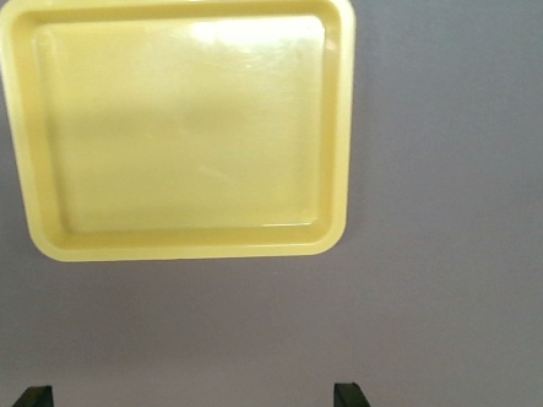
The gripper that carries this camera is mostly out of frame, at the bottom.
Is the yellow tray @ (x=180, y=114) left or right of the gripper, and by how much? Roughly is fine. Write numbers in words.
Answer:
three centimetres left
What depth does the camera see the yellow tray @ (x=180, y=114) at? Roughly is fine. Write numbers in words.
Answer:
forty-eight centimetres
